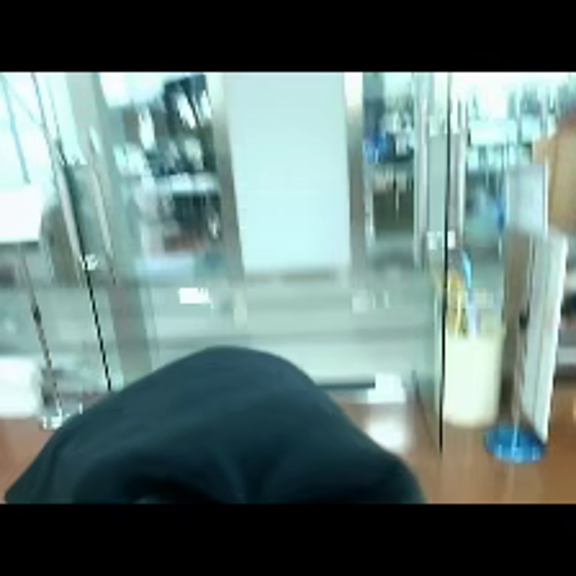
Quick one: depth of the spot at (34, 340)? 2.200 m
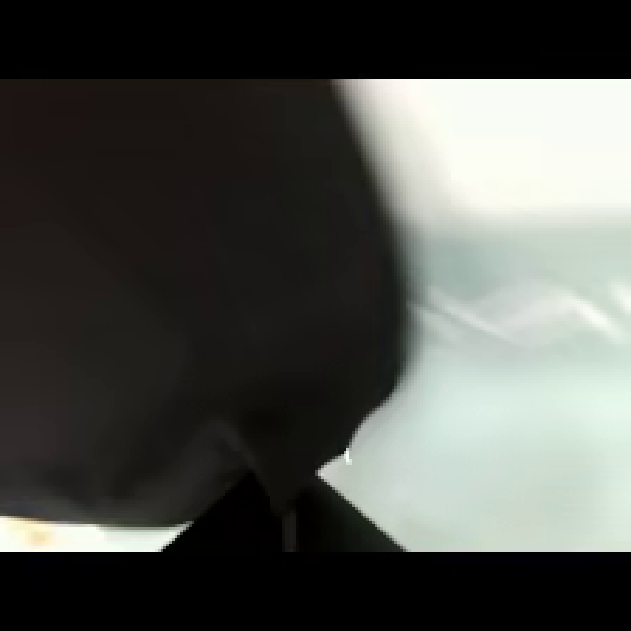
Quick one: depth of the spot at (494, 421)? 0.173 m
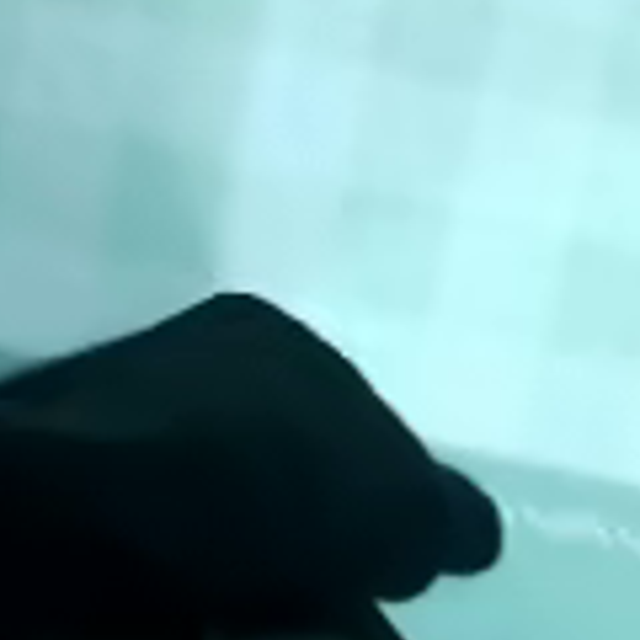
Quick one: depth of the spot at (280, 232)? 0.441 m
